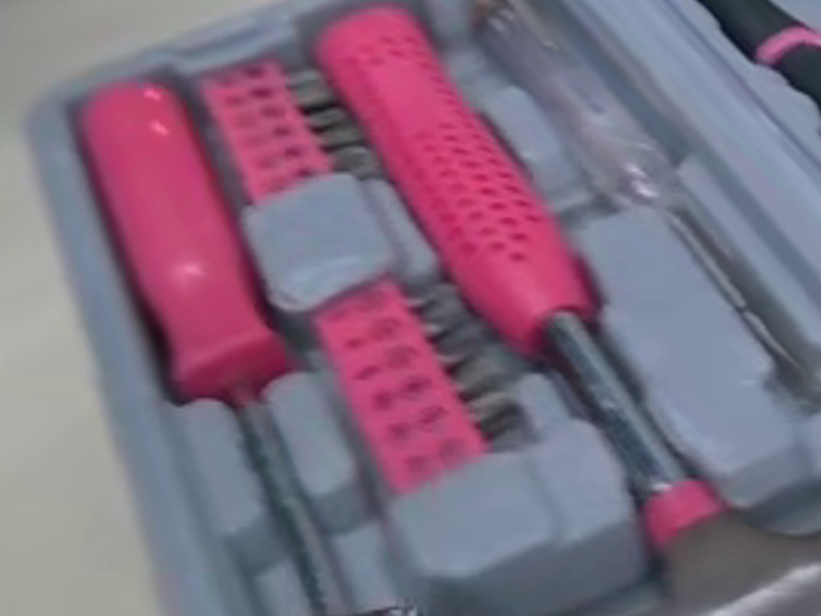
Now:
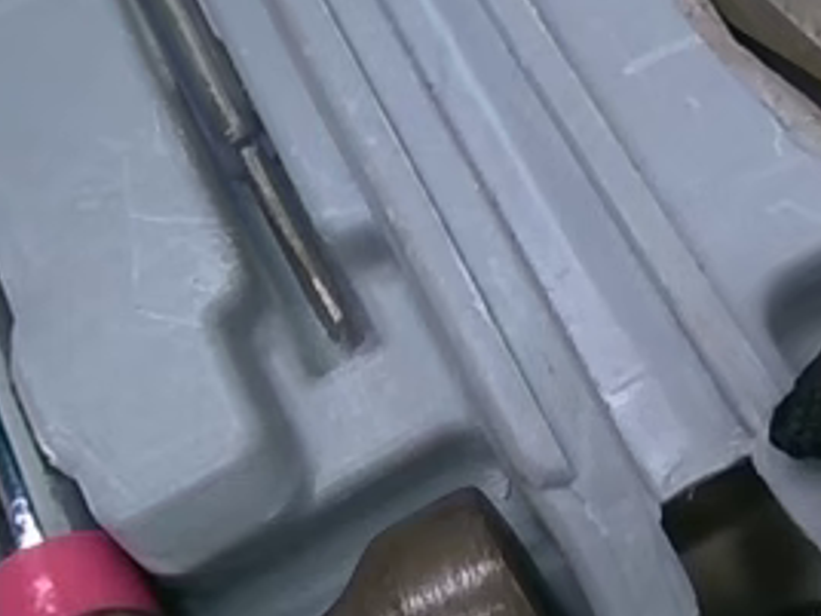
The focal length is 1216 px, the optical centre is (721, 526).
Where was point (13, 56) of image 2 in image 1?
[626, 260]
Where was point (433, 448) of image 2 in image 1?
out of view
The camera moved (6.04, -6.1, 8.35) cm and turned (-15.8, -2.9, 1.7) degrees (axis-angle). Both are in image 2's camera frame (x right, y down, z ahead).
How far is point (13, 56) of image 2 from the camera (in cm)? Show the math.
Same point in image 1: (626, 260)
Lens distortion: too large to triangulate
Depth ≈ 11.7 cm
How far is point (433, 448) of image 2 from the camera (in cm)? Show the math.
Same point in image 1: out of view, so can't triangulate
Depth ≈ 10.5 cm
